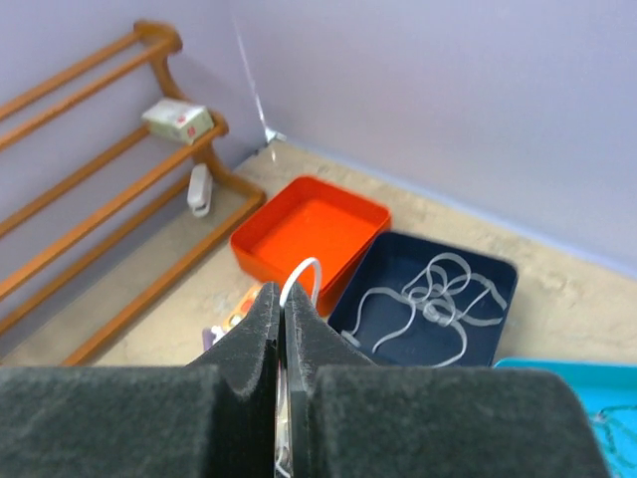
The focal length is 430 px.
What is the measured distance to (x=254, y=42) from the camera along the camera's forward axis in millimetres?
777

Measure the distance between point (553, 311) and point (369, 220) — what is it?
27.7 centimetres

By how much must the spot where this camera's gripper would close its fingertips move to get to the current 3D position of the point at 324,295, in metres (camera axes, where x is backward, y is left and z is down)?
(-0.416, -0.020, 0.056)

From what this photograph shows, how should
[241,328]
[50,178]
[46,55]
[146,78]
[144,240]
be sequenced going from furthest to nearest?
[144,240]
[146,78]
[50,178]
[46,55]
[241,328]

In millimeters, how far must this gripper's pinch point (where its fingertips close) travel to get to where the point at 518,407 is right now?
119

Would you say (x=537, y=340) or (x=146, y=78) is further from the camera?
(x=146, y=78)

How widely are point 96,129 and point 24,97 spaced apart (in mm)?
111

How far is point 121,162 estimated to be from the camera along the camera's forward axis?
705 mm

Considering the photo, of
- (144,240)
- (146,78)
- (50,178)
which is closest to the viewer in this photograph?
(50,178)

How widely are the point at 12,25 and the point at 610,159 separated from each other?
0.742 m

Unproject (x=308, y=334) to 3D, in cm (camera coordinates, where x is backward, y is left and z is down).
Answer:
(-9.6, 0.3, 2.1)

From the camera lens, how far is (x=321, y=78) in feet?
2.362

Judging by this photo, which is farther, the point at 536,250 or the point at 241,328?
the point at 536,250

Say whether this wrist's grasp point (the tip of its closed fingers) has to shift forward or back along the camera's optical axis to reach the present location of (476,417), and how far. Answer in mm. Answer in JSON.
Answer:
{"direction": "back", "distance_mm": 116}

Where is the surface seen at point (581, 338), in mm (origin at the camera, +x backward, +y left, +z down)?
(-525, -308, 116)

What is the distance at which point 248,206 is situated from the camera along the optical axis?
0.739 metres

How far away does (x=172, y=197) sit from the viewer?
794 mm

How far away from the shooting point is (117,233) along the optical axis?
0.750 meters

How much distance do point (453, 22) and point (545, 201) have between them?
259 mm

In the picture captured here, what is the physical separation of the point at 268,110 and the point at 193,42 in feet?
0.673

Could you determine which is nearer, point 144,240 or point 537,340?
point 537,340

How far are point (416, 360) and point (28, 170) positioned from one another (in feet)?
1.978

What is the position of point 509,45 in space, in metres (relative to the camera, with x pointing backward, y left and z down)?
(-0.491, -0.208, -0.212)

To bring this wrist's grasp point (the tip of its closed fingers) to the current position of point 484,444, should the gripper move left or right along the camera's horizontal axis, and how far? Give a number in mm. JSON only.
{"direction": "right", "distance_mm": 25}

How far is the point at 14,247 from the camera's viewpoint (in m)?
0.623

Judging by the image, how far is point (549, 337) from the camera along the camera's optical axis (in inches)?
20.88

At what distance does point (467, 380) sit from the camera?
0.034 m
